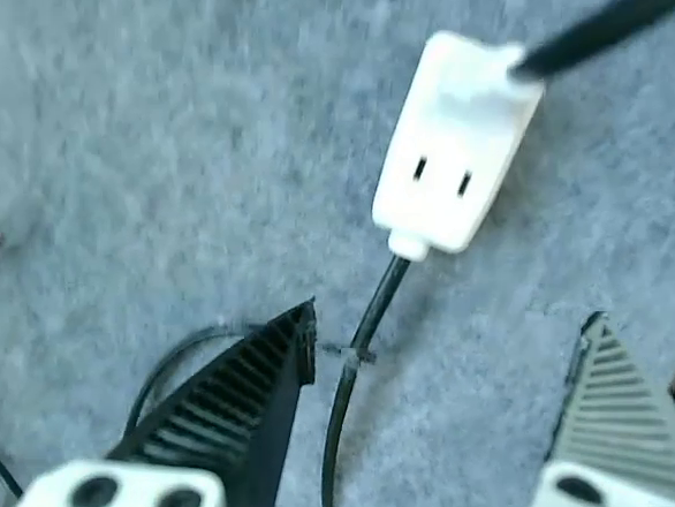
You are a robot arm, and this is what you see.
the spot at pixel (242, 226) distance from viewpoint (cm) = 16.8
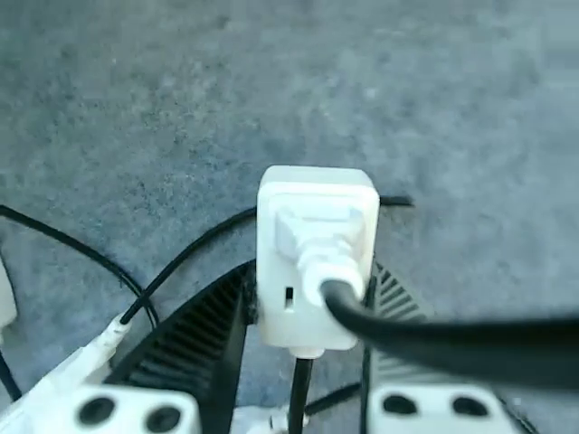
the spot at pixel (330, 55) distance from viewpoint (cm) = 14.0
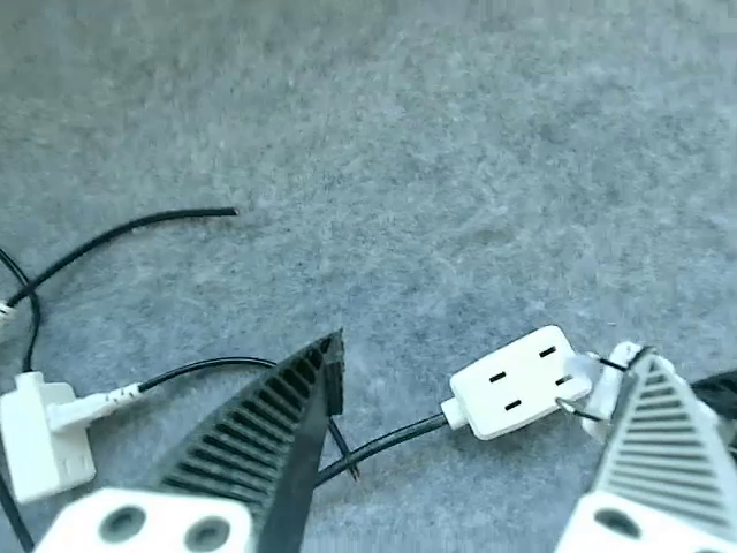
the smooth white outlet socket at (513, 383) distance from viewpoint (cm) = 20.8
